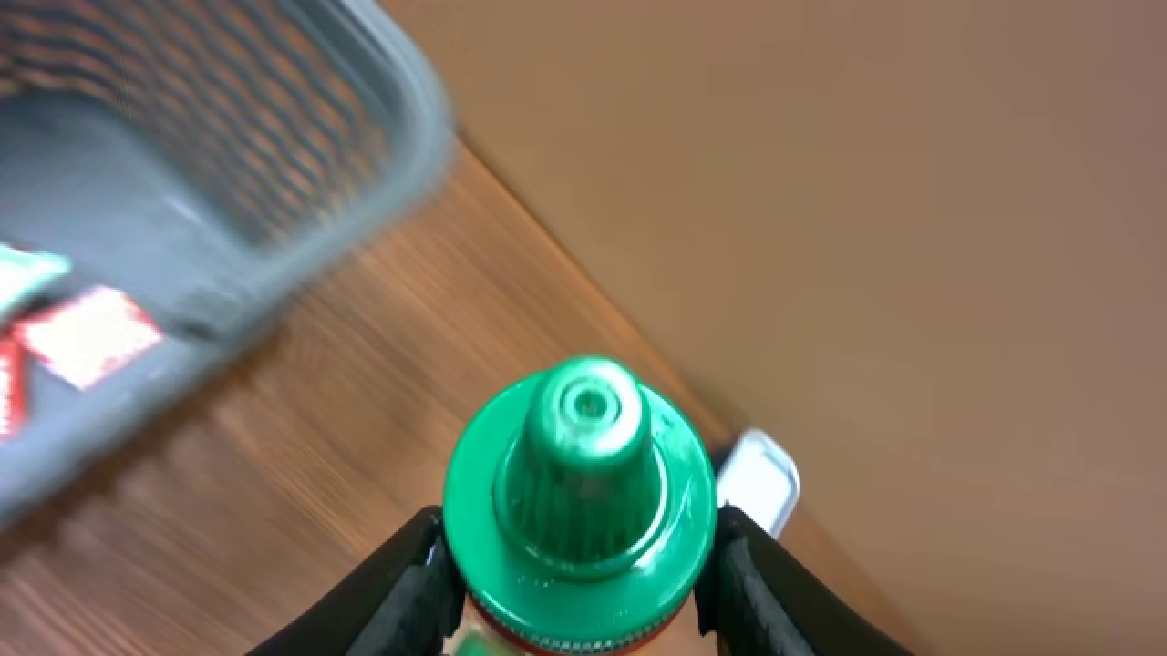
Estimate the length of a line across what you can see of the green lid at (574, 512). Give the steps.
True span ≈ 4.1 cm
Endpoints: (460, 570), (703, 448)
Span in pixels = √((703 - 460)² + (570 - 448)²) = 272 px
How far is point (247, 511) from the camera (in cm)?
43.6
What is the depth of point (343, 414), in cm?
49.8
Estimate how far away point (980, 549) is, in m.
0.666
